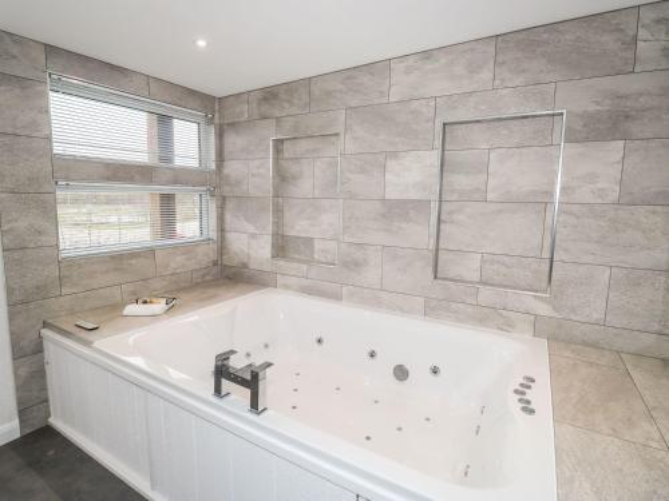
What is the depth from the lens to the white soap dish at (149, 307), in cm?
231.6
